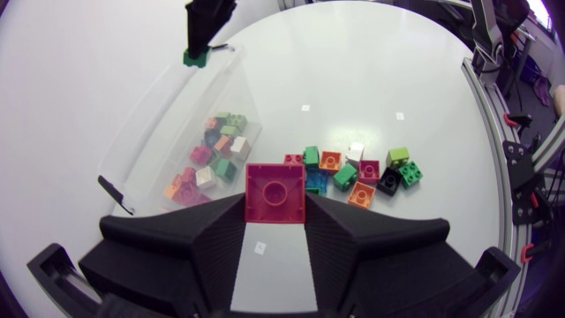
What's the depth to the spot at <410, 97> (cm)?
34 cm

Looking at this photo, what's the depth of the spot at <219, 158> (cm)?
29 cm

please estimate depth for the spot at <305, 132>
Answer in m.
0.38 m

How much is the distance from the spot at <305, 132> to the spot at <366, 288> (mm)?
347 mm

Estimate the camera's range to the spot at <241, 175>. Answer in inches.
14 in

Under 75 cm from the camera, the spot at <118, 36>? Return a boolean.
True

